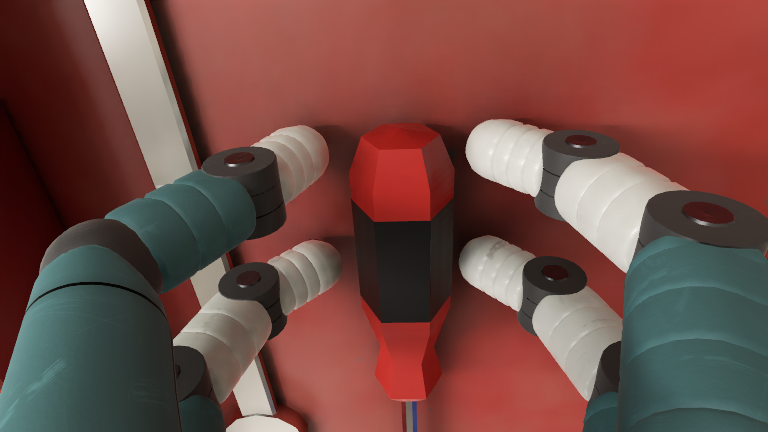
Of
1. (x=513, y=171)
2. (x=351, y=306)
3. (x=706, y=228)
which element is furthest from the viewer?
(x=351, y=306)

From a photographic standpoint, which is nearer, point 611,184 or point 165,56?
point 611,184

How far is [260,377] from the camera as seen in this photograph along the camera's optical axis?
7.09 inches

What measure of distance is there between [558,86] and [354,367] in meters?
0.125

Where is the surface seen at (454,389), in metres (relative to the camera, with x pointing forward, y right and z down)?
(0.189, 0.028, 0.070)

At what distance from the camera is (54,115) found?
0.133 m

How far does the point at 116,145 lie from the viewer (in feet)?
0.451

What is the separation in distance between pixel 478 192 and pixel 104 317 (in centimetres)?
10.5

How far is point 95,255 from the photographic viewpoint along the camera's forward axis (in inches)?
2.83

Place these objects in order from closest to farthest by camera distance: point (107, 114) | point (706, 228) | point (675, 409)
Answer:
point (675, 409)
point (706, 228)
point (107, 114)

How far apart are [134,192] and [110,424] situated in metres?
0.114

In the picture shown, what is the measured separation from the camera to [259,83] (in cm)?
12.6

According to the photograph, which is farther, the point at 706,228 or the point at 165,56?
the point at 165,56

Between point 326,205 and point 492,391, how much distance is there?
0.344ft

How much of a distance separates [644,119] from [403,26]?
0.070 meters

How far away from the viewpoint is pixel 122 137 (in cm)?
13.6

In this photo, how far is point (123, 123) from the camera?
5.27 inches

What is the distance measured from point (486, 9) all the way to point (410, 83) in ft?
0.084

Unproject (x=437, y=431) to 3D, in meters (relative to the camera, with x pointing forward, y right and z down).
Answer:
(0.203, 0.023, 0.093)

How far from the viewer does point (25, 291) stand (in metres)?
0.137

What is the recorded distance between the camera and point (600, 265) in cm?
15.4

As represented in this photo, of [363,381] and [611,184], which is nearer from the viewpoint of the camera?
[611,184]

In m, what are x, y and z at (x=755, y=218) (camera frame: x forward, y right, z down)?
(0.074, 0.058, 0.000)
